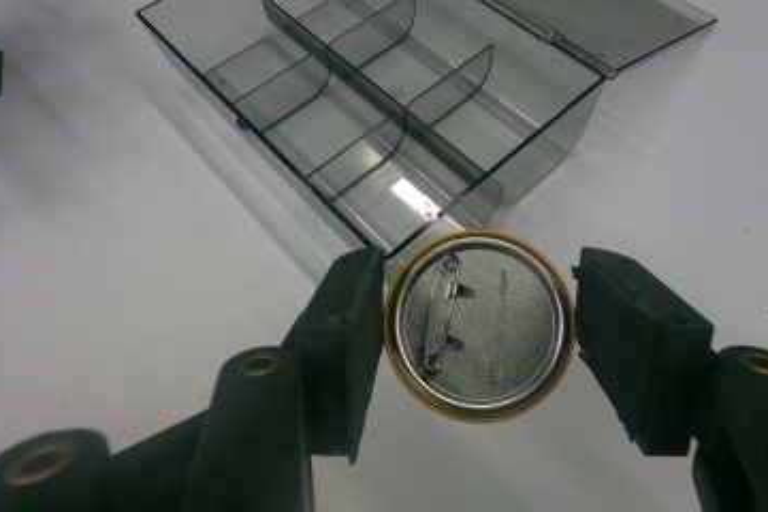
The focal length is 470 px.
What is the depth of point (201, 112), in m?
0.25
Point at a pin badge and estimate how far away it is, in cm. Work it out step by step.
Location: (478, 321)
Endpoints: (478, 231), (478, 421)
Span in pixels = 421 - 231 = 190 px
True span: about 4.0 cm
Depth = focal length * true span / span in pixels = 470 * 4.0 / 190 = 9.9 cm
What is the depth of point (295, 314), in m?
0.20
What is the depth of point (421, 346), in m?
0.10
